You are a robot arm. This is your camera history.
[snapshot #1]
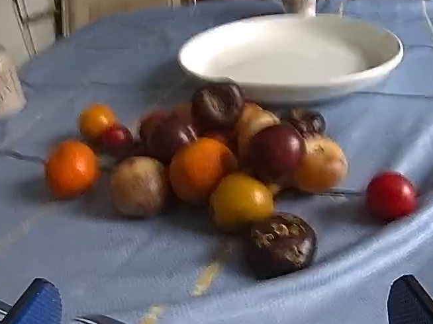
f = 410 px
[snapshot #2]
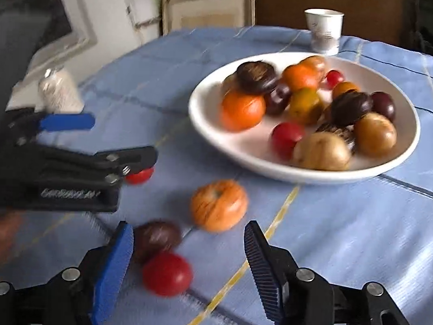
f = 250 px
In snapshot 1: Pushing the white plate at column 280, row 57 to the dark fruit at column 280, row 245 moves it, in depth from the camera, closer
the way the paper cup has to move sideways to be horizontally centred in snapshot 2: left.
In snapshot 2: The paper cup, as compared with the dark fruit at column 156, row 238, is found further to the right in the image.
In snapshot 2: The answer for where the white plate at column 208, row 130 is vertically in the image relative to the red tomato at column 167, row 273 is up.
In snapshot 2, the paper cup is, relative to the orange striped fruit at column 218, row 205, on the right.
